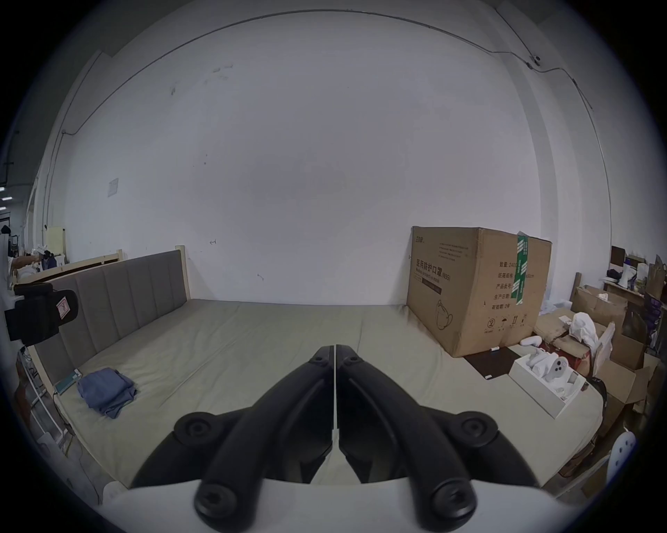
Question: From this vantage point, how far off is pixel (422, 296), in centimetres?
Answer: 98 centimetres

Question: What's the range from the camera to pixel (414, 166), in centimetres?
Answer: 104 centimetres

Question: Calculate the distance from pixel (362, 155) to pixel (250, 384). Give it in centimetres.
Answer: 123 centimetres

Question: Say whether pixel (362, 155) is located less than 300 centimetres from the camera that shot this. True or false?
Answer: True

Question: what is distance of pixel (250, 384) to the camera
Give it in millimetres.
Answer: 498 millimetres

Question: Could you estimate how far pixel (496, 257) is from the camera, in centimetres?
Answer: 55 centimetres

